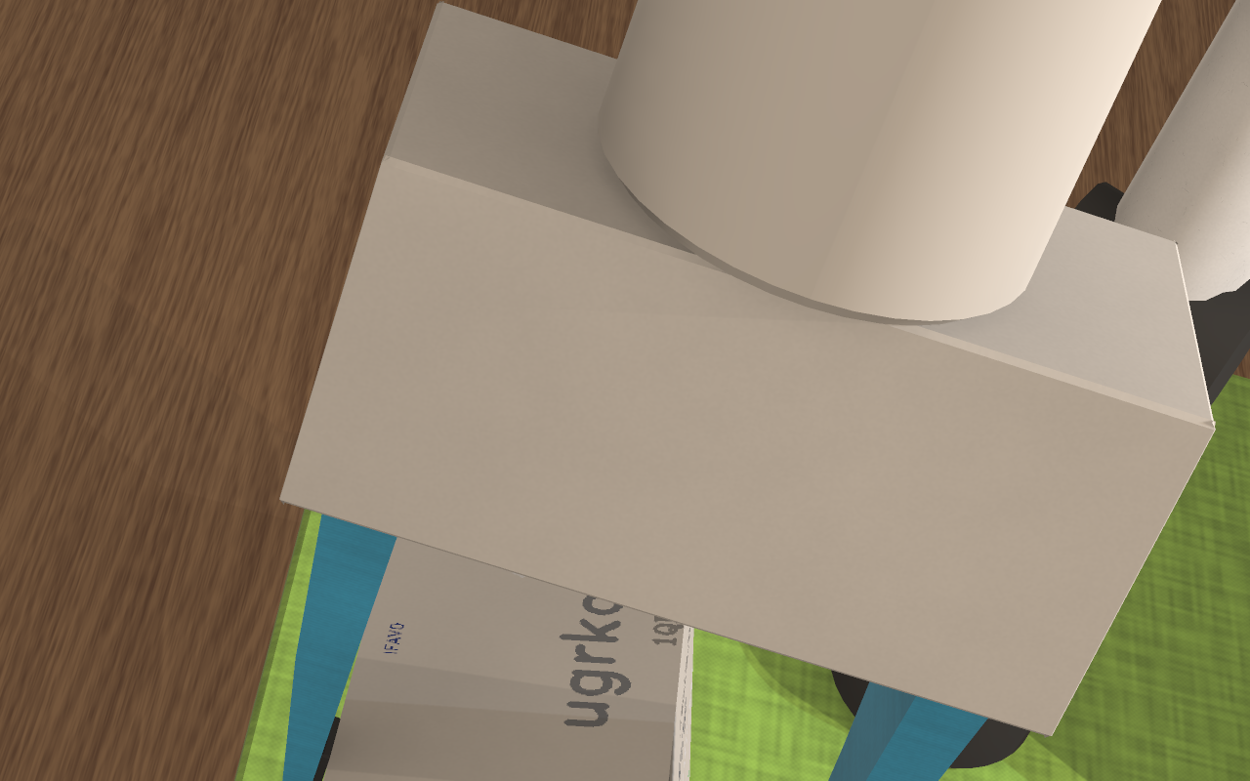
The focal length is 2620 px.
Query: Tell me the distance between the camera and the point at (628,9).
Result: 2732 millimetres
Query: Am I right that the point at (609,701) is closer to the camera than the point at (1213,88), or not?
Result: yes
Query: I'd like the distance from the camera to the point at (1096,765).
Result: 898 millimetres
